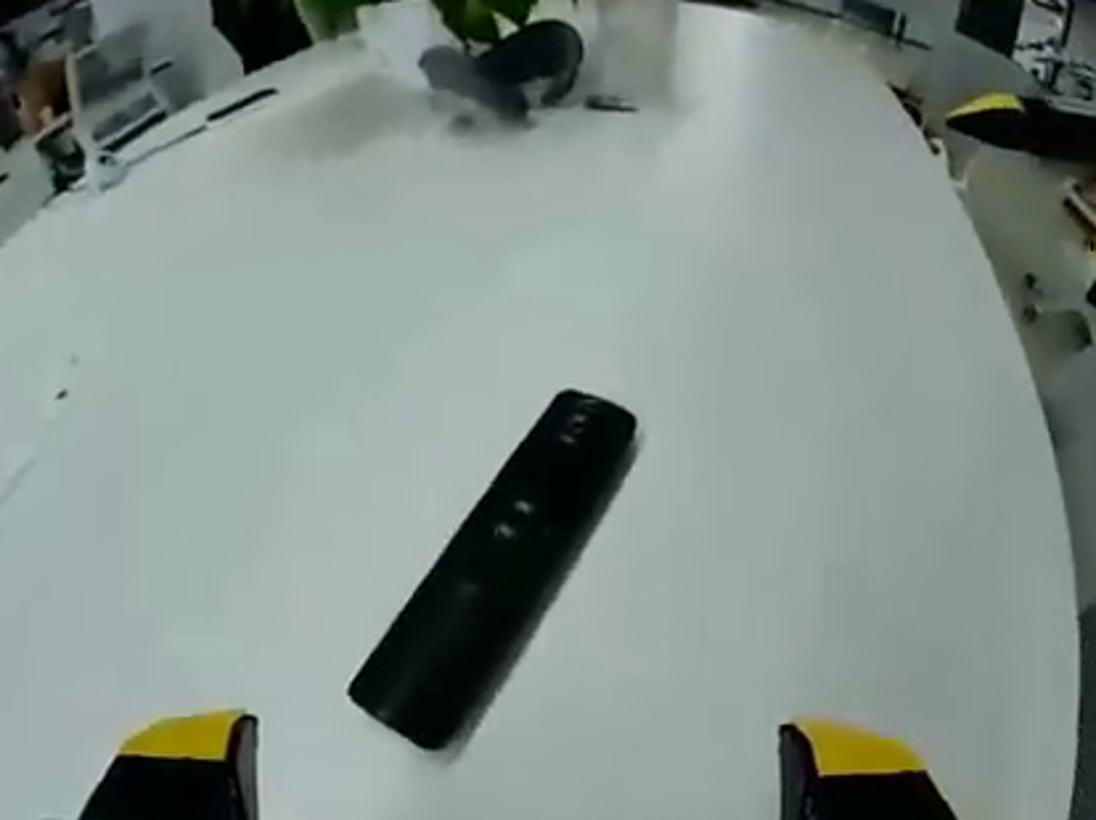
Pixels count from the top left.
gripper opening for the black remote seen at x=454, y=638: 3.9 centimetres
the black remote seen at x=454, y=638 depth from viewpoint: 17.6 centimetres
